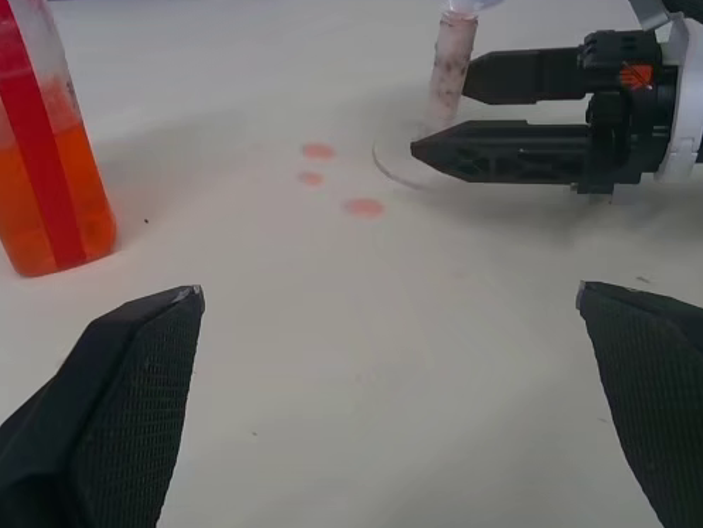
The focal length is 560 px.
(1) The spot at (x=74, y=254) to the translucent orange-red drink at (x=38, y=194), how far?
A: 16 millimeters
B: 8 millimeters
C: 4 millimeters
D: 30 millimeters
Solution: D
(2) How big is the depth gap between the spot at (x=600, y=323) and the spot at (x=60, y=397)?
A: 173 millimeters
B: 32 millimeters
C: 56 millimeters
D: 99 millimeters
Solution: B
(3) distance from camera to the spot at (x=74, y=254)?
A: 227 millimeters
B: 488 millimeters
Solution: A
